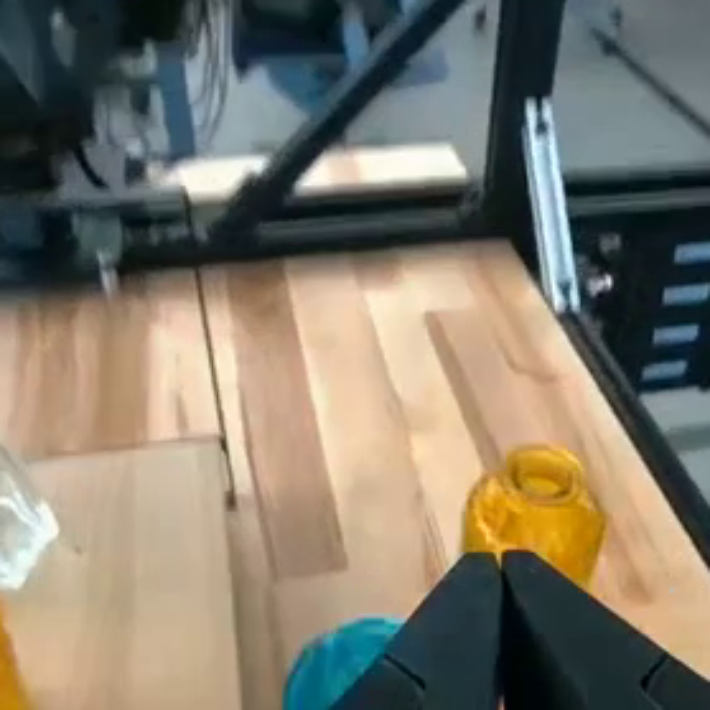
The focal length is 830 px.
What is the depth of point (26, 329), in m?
0.559
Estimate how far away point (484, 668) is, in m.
0.071
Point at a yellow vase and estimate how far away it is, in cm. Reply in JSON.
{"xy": [530, 507], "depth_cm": 33.9}
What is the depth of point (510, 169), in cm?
62.3
